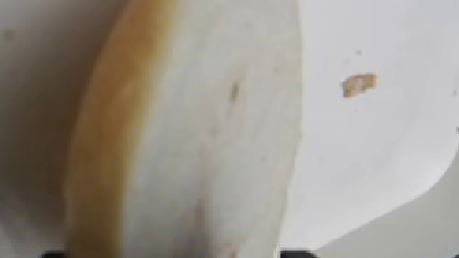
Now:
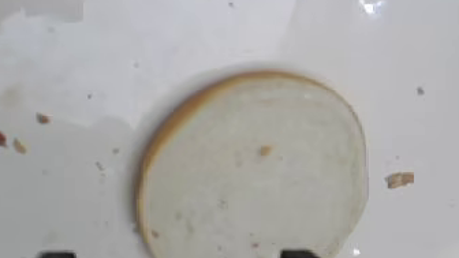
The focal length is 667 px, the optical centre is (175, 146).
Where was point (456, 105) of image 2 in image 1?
out of view
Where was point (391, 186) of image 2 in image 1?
[348, 94]
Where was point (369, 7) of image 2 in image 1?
out of view
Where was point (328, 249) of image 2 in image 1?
[268, 190]
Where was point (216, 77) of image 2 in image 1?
out of view
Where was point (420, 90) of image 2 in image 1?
out of view
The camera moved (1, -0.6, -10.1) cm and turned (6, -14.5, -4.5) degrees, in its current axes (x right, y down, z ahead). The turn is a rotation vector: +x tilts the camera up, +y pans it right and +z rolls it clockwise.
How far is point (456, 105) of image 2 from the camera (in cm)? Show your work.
Match in image 1: out of view, so can't triangulate
Depth ≈ 27.7 cm
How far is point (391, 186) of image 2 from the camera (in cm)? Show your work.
Match in image 1: (348, 94)
Lens distortion: small
With the camera's turn undone = (348, 94) rotated by (-6, 14.5, 4.5) degrees = (546, 185)
Disparity in x = 546 - 391 = 155 px
Pixels from centre = 546 - 175 = 371 px
Depth = (focal length * move right - pixels from centre * move ahead) / disparity = (667 * 1 - 371 * (-10.1)) / 155 = (667 - (-3747.1)) / 155 = 4414.1 / 155 = 28.5 cm
